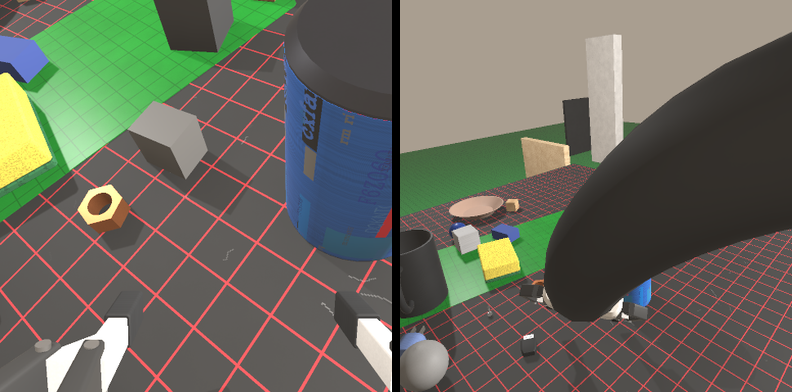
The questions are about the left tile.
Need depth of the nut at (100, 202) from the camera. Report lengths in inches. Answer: 8.6 in.
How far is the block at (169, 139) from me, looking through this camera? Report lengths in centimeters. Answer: 19.3 cm.
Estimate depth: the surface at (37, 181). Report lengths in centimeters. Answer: 24.9 cm.
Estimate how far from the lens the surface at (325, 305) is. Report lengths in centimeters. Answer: 15.6 cm.
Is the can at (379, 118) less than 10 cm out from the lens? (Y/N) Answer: Y.
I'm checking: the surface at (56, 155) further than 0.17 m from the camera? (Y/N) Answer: Y.
